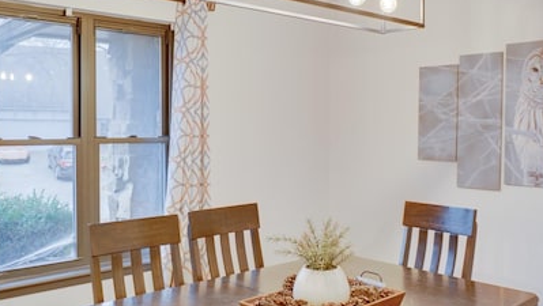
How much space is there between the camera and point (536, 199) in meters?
3.32

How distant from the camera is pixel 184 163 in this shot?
11.2ft

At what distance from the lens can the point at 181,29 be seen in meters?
3.40

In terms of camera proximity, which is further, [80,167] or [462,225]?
[80,167]

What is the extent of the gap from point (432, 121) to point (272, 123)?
1.16 metres

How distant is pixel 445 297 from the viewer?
6.91ft

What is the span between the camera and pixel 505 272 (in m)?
3.48

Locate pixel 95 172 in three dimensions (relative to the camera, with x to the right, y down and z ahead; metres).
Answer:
(-1.05, 0.11, 3.29)

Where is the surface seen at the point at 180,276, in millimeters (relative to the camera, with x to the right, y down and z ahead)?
(-392, 532, 2375)

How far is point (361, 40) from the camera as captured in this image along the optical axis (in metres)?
4.25

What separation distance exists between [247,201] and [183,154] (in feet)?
2.47

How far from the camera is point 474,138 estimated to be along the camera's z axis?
3586 millimetres

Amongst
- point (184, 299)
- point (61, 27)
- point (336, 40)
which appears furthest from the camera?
point (336, 40)

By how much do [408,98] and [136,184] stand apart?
6.56ft

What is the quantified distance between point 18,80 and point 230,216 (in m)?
1.44

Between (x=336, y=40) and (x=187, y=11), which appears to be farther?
(x=336, y=40)

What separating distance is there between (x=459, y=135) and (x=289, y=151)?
50.2 inches

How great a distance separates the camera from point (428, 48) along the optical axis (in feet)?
12.6

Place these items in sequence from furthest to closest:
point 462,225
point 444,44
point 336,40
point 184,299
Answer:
point 336,40
point 444,44
point 462,225
point 184,299

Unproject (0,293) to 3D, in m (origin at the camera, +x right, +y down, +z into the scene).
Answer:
(-1.41, 0.73, 2.89)

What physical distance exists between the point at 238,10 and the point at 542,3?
6.38ft

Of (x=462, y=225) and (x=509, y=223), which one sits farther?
(x=509, y=223)

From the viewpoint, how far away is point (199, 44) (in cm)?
344
